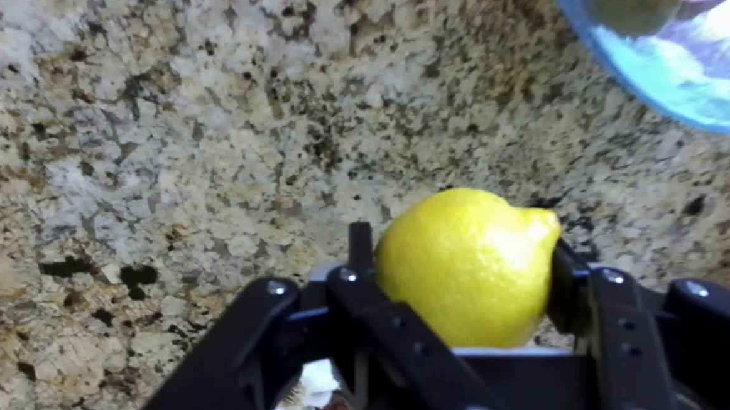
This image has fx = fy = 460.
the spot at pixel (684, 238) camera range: 37 cm.
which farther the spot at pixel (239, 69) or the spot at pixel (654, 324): The spot at pixel (239, 69).
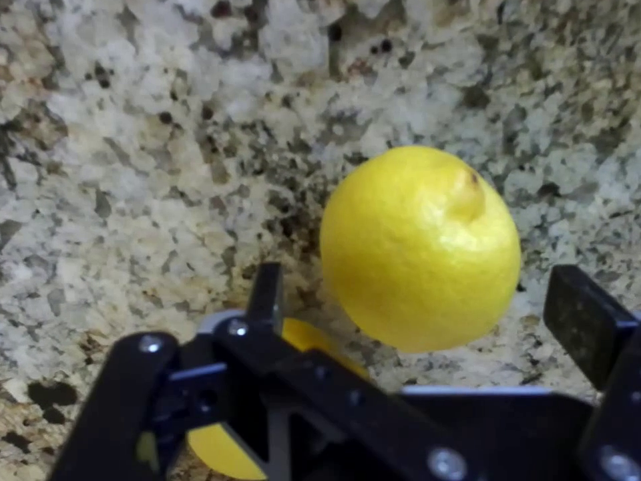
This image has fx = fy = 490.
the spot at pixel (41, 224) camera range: 19 cm.
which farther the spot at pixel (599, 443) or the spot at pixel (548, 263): The spot at pixel (548, 263).
